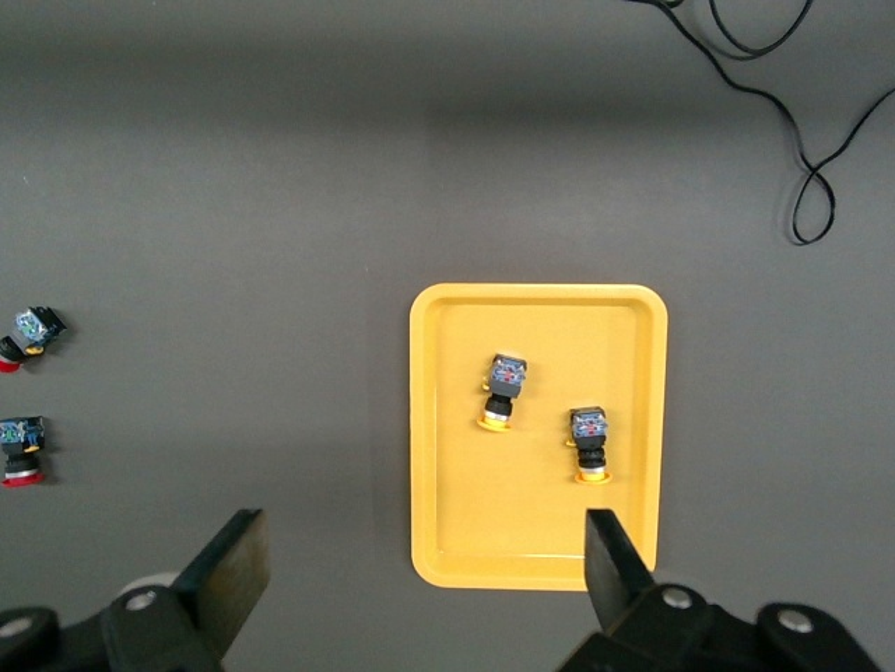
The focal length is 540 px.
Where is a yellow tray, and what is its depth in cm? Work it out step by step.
Location: (498, 503)
Endpoints: (538, 284), (538, 588)
Span in the image = 588 − 284 = 304 px
True span ≈ 33.4 cm
Depth = focal length × true span ÷ span in the image = 540 × 33.4 ÷ 304 = 59.3 cm
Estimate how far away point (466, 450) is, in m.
0.608
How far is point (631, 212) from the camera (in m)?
0.573
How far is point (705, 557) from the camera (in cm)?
60.8
